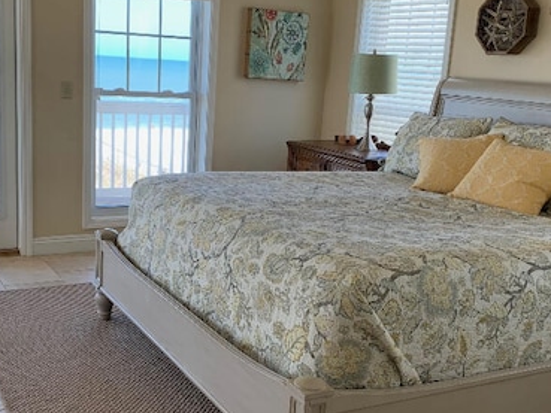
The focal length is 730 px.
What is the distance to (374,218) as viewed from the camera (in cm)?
293

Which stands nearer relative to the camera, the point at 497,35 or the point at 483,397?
the point at 483,397

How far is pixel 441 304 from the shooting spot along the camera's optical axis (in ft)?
7.46

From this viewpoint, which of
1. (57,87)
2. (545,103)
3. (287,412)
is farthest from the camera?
(57,87)

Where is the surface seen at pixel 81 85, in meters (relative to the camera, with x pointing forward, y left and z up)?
(4.88, 1.32, 0.82)

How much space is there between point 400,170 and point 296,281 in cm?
209

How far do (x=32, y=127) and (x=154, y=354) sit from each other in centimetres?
207

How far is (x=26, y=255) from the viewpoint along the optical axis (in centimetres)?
489

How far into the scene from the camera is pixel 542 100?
396 cm

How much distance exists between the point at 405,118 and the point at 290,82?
39.8 inches

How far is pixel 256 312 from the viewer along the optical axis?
2430 mm

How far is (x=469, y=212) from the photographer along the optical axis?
10.5 ft

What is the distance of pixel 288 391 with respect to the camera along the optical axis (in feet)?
6.88

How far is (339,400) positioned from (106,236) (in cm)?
199

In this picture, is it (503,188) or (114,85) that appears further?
(114,85)

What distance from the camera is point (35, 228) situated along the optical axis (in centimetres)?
491

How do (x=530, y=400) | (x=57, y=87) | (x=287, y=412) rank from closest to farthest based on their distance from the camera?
1. (x=287, y=412)
2. (x=530, y=400)
3. (x=57, y=87)

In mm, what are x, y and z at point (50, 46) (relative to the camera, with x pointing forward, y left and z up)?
(4730, 1480, 1047)

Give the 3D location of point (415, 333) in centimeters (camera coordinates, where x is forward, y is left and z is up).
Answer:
(224, -43, -39)

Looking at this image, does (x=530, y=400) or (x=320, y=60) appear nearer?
(x=530, y=400)

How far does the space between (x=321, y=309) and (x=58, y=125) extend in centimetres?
327

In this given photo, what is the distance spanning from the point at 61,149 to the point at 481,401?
3429mm

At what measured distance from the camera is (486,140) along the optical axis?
12.3 ft
